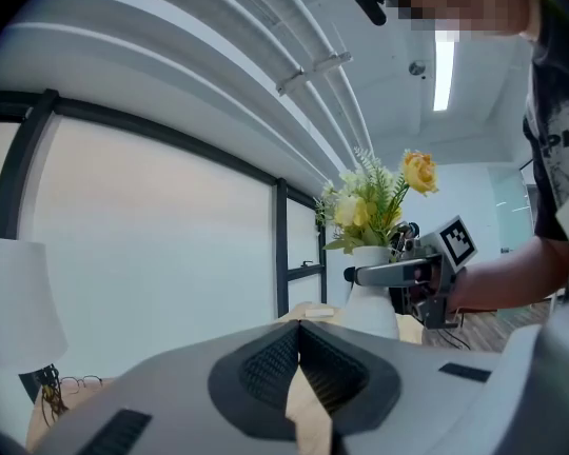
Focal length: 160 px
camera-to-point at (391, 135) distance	8.2 ft
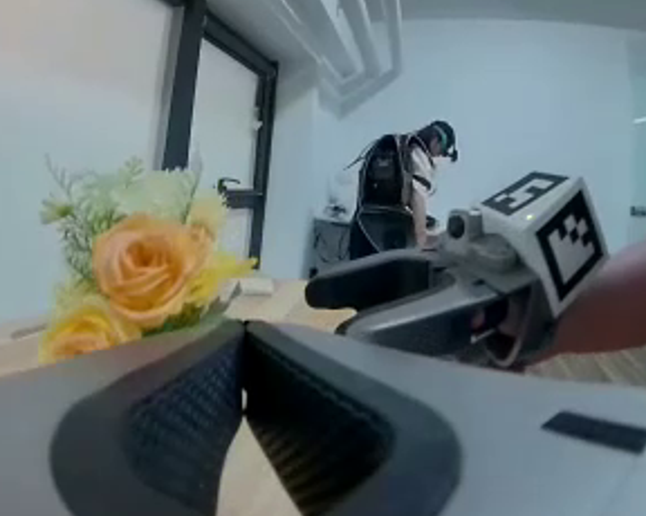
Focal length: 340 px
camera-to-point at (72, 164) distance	2.7 ft
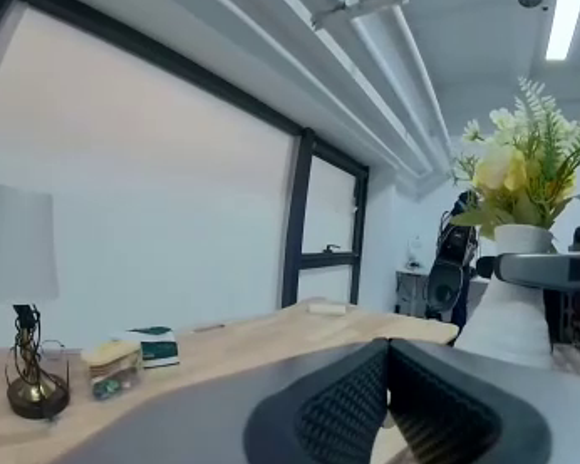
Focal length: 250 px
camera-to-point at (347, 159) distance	6.6 ft
